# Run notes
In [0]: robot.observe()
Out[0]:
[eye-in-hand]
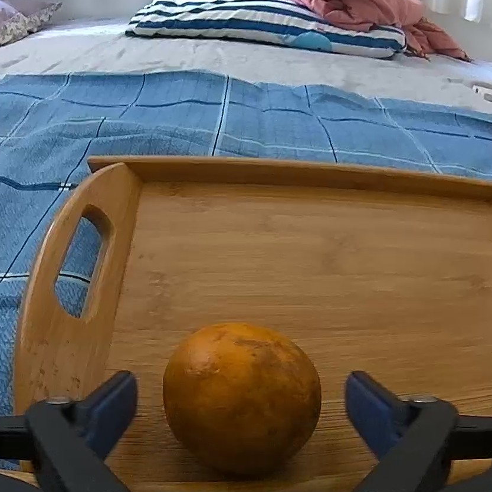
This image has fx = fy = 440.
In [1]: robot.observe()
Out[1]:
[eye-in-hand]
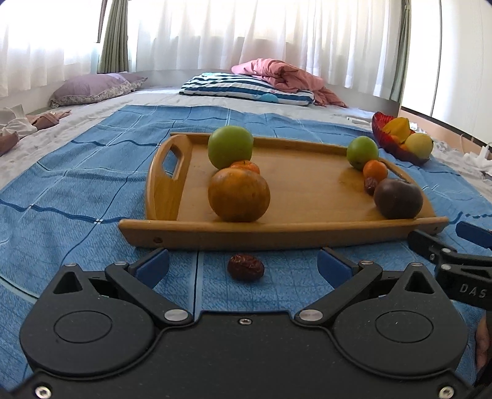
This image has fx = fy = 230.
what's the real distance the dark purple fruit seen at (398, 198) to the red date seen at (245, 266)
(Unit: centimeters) 18.5 centimeters
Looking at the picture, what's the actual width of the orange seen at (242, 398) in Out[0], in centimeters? 5.0 centimeters
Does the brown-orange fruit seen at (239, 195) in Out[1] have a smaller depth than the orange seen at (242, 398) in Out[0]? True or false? false
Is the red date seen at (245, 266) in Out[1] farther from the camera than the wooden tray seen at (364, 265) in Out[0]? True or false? false
